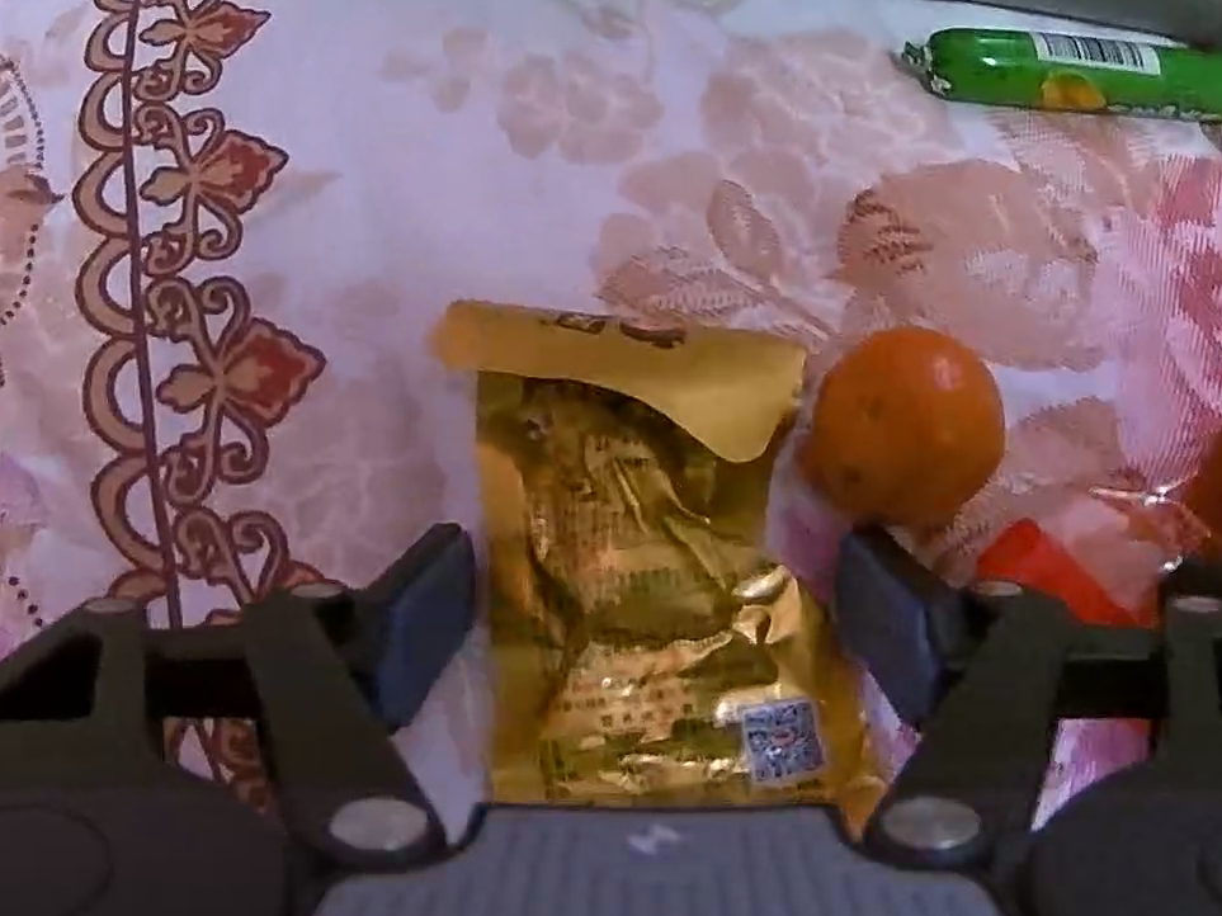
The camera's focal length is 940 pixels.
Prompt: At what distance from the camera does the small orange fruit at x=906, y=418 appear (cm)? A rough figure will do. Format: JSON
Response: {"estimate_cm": 15}

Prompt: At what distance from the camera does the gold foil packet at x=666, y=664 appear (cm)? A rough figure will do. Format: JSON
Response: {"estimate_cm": 13}

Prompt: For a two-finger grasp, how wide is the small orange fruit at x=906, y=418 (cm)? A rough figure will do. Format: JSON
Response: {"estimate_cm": 3}

